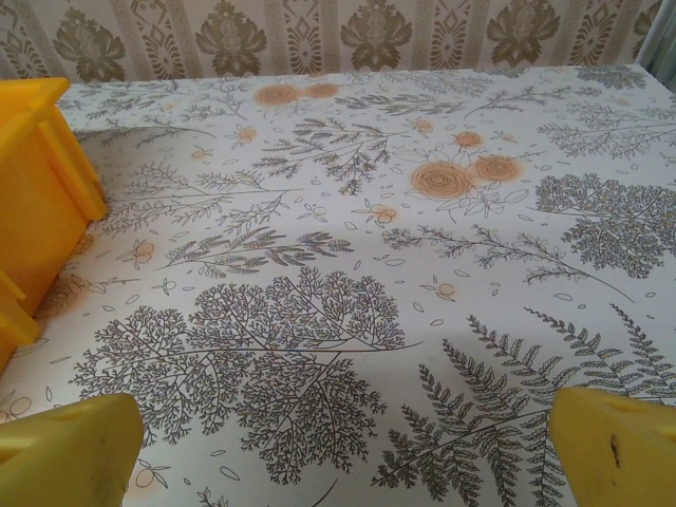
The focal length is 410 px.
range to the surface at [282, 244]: 243 millimetres.
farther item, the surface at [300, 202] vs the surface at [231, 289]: The surface at [300, 202].
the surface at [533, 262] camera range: 226 millimetres.
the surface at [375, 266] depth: 229 millimetres.
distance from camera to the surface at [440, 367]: 186 millimetres.
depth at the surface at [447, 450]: 162 millimetres.
